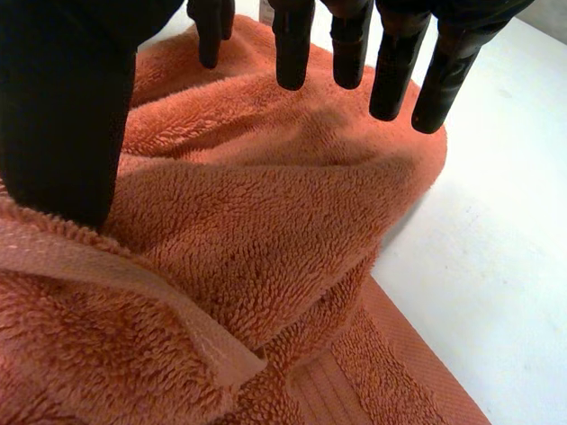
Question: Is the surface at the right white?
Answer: Yes, it's white.

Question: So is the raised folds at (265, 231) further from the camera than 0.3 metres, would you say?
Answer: no

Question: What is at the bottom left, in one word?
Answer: Towel

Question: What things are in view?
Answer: An orange towel on a white surface, with black gripper fingers above it.

